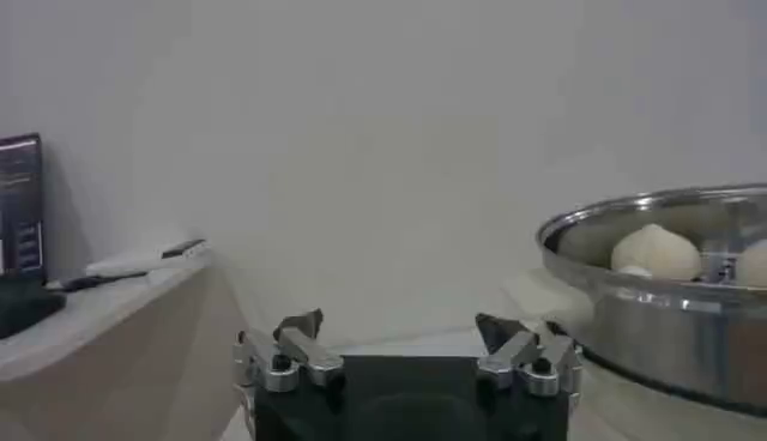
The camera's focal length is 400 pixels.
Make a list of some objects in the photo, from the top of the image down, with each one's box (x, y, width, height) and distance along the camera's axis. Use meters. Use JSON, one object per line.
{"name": "metal steamer pot", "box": [537, 185, 230, 231], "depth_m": 0.217}
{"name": "white steamed bun", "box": [611, 224, 91, 56], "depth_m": 0.380}
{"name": "white steamed bun", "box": [736, 240, 31, 48], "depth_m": 0.336}
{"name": "white plastic device", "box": [84, 241, 126, 36], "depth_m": 0.612}

